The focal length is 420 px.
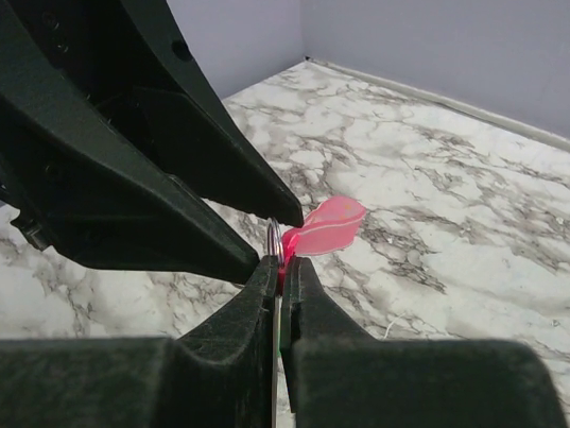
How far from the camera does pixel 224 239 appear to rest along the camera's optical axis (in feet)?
0.46

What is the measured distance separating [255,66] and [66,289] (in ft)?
1.92

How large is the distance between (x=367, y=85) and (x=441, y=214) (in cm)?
36.6

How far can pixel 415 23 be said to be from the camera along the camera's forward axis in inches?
27.63

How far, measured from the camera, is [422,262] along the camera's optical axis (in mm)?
457

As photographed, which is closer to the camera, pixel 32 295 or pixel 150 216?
pixel 150 216

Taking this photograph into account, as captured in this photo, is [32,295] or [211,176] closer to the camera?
[211,176]

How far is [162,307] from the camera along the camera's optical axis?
45.6 cm

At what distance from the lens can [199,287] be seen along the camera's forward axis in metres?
0.47

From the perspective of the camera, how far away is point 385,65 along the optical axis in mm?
794

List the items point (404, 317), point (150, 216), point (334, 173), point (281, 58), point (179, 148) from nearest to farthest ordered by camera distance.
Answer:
point (150, 216) → point (179, 148) → point (404, 317) → point (334, 173) → point (281, 58)

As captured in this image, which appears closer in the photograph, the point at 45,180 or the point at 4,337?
the point at 45,180

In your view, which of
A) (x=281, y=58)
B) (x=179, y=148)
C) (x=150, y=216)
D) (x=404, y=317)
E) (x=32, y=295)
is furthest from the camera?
(x=281, y=58)

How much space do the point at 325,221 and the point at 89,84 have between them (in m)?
0.11

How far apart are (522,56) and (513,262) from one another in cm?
34.0

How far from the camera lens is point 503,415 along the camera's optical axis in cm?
3.0

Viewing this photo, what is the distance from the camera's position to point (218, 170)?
0.17 metres

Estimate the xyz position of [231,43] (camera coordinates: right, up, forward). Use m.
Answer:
(-0.102, 0.331, 0.812)

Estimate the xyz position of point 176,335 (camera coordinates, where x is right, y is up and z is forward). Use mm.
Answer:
(-109, -123, 428)

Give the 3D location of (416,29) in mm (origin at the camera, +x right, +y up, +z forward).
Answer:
(227, 318, 705)

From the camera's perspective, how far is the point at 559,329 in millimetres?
379

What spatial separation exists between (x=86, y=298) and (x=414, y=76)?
0.64 metres

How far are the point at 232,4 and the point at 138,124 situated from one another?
700mm
